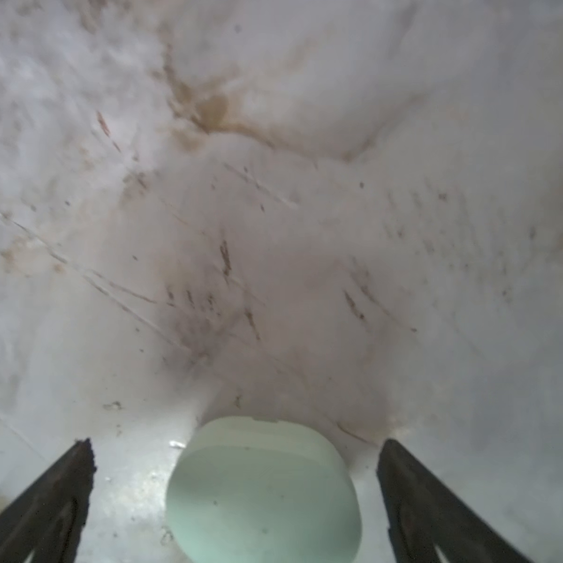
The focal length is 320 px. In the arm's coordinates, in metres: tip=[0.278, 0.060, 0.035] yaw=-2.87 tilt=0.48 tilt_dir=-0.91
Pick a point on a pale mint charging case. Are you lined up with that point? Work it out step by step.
Pale mint charging case: pixel (263, 492)
Going straight down, the gripper lands at: (233, 457)
Gap right in the picture ≈ 0.009 m
Gap up in the picture ≈ -0.009 m
Picture right, in the arm's axes = (cos(yaw), sin(yaw)) = (cos(-2.87), sin(-2.87)) = (-0.963, -0.268)
Picture up, in the arm's axes = (-sin(yaw), cos(yaw)) = (0.268, -0.963)
Move = gap right × picture right + gap up × picture up = 0.009 × (-0.963, -0.268) + (-0.009) × (0.268, -0.963) = (-0.011, 0.006) m
Goal = tip + move = (0.278, 0.060) + (-0.011, 0.006) = (0.267, 0.066) m
Distance to move = √((-0.011)² + 0.006²) = 0.013 m
Lined up (within 0.02 m)? 0.013 < 0.02, so yes
